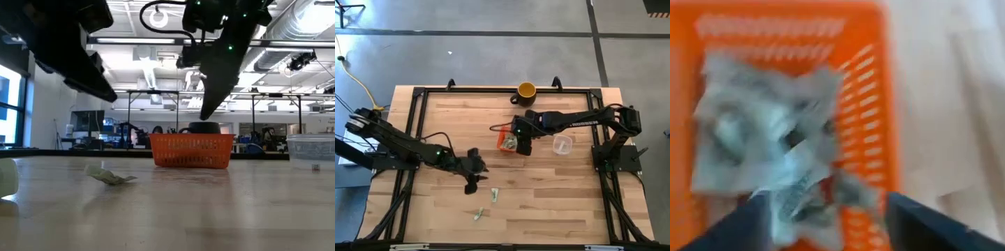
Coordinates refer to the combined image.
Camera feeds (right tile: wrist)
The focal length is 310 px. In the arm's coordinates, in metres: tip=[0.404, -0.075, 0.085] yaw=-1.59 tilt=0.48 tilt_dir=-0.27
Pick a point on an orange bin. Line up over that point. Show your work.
Orange bin: at (670, 120)
Going straight down, the gripper lands at: (803, 195)
Offset right in the image ≈ -0.068 m
Offset up in the image ≈ 0.037 m
Image right, in the arm's axes = (cos(yaw), sin(yaw)) = (cos(-1.59), sin(-1.59)) = (-0.019, -1.000)
Image up, in the arm's axes = (-sin(yaw), cos(yaw)) = (1.000, -0.019)
Move = offset right * image right + offset up * image up = -0.068 * (-0.019, -1.000) + 0.037 * (1.000, -0.019) = (0.038, 0.067) m
Goal = tip + move = (0.404, -0.075) + (0.038, 0.067) = (0.442, -0.008) m
Length of the move = sqrt(0.038^2 + 0.067^2) = 0.077 m
Lined up to begin with (within 0.02 m)? 0.077 >= 0.02, so no
